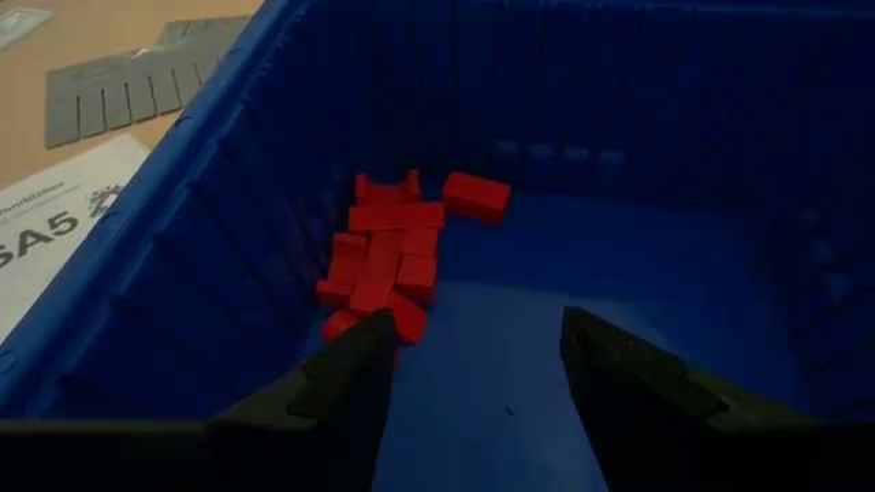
Give the depth of the red block at pixel <475, 196> relative to the camera. (in centimeters) Round it. Leave out the unit. Answer: 37
